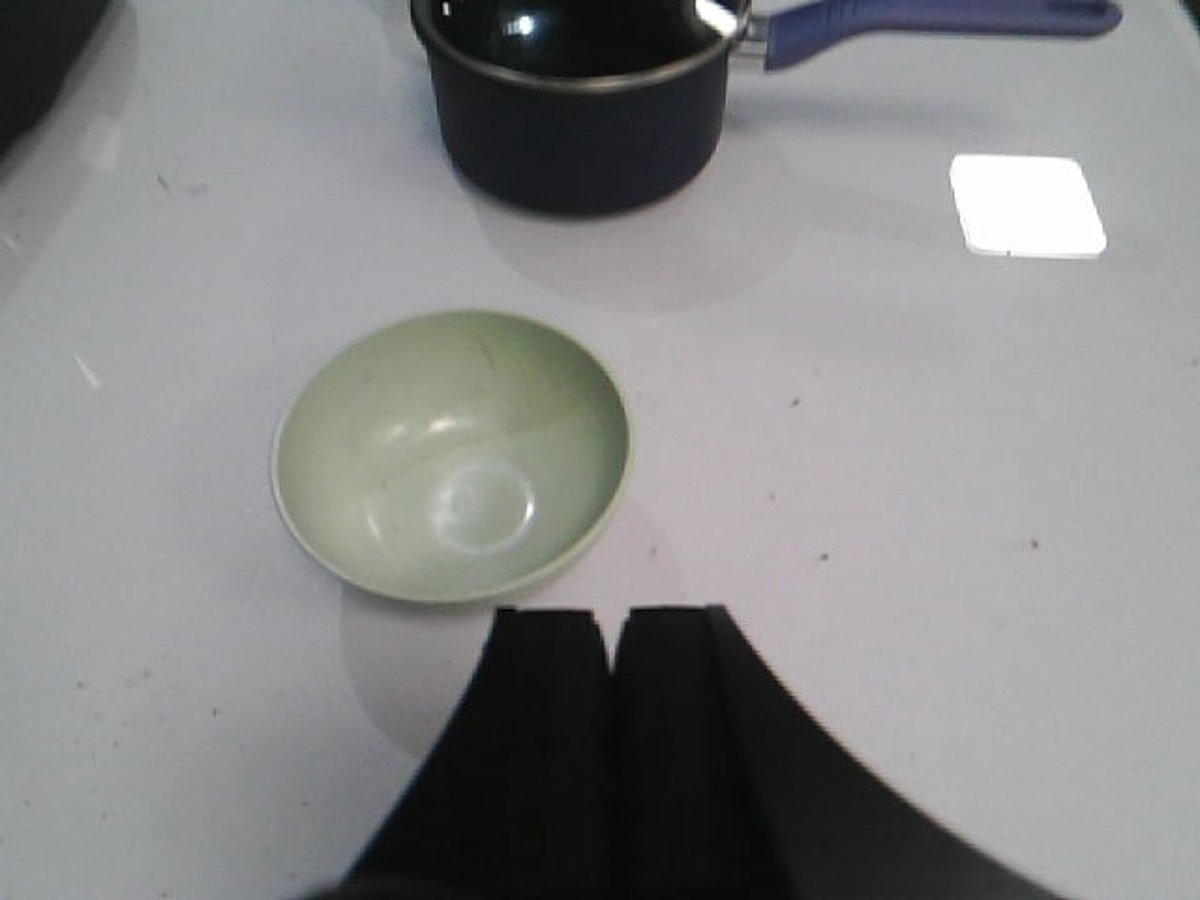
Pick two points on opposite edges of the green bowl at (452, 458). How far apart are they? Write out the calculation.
Real span ≈ 13.5 cm
Edges: (274, 456), (629, 456)
Span in pixels = 629 - 274 = 355 px
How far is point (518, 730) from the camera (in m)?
0.089
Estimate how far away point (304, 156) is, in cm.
52.2
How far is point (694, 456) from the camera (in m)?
0.411
